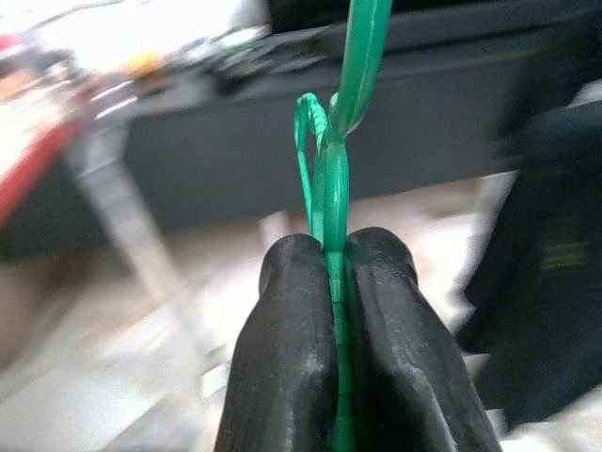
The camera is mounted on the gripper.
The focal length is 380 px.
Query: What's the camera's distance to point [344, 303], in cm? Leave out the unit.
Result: 8.0
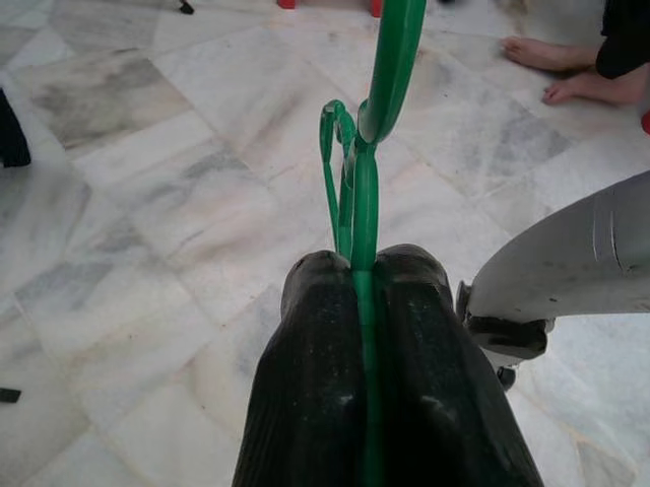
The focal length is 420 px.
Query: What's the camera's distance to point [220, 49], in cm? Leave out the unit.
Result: 112.9
